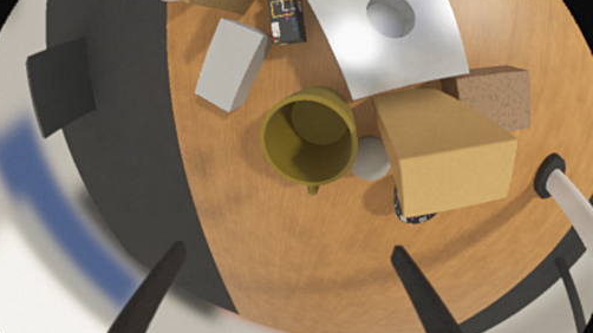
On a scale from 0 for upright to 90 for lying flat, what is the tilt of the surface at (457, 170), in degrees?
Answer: 90
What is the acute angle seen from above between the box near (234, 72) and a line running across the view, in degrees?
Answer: 60
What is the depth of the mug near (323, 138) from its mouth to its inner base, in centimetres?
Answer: 8.3
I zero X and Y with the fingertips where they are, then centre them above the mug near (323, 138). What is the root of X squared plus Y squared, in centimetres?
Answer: 1.9
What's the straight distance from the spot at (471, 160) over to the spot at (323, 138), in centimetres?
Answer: 20.1
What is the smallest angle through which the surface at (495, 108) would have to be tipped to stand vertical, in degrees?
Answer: 90
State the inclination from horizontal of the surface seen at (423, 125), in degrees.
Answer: 90
